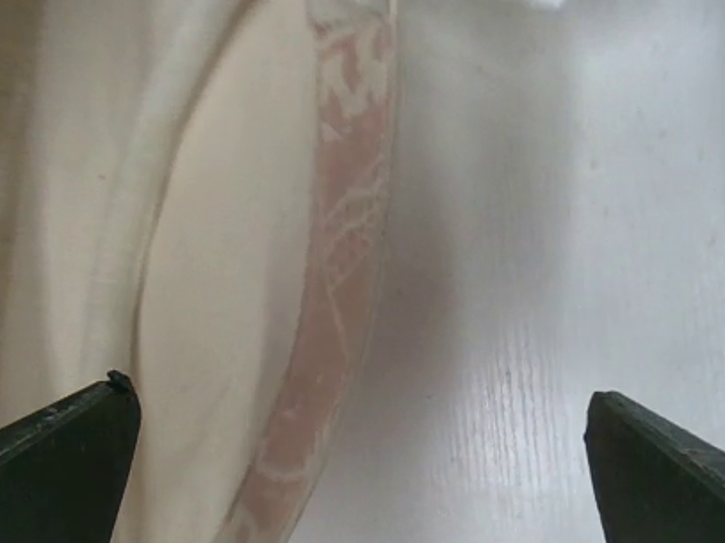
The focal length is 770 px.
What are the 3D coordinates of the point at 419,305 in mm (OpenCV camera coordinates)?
(24, 15, 325)

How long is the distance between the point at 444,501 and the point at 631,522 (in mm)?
211

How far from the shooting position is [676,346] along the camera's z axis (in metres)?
0.294

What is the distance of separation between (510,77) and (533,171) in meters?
0.039

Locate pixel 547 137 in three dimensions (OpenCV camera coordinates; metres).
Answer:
(0.074, -0.052, 0.306)

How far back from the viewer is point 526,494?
0.313m

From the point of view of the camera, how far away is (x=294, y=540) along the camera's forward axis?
1.135 ft

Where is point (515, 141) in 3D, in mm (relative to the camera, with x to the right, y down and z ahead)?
(62, -52, 310)

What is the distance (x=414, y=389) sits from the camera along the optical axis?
12.85 inches

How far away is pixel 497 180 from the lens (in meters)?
0.313

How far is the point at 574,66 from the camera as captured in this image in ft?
0.992

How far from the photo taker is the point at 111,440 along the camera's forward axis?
140 millimetres

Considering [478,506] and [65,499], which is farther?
[478,506]

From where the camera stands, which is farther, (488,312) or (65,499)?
(488,312)

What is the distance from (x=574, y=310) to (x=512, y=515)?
0.090m

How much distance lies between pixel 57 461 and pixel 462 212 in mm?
225

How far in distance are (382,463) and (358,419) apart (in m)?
0.022

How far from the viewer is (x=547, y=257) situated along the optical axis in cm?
30.8

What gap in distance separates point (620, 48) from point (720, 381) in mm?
133

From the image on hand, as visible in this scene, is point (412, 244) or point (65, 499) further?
point (412, 244)

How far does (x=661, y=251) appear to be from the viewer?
29.4 cm
